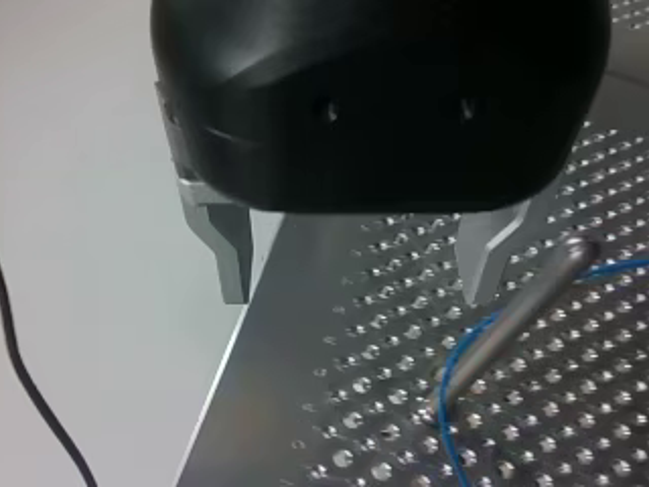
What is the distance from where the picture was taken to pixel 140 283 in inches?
13.40

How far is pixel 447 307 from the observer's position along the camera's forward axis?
1.180ft

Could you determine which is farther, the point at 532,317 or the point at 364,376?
the point at 364,376

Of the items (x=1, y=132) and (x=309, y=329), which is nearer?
(x=309, y=329)

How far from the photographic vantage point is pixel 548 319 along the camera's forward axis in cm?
36.5

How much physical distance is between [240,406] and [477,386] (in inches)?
5.03

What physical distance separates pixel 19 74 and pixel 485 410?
1.196 ft

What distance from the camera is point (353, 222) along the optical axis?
1.260 feet

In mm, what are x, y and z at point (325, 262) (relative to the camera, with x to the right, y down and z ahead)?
(1, 11, 364)

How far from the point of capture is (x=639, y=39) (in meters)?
0.531

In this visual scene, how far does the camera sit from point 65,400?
299mm

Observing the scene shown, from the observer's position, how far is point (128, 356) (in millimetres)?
316

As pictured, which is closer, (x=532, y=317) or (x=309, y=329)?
(x=532, y=317)

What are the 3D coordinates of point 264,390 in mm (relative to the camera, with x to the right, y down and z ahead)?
(-31, 76, 316)

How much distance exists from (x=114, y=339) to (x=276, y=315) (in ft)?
0.284

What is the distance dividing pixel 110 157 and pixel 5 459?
7.38 inches

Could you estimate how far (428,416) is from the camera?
32.0 cm

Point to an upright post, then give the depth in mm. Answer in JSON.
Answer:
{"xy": [524, 299], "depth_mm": 222}
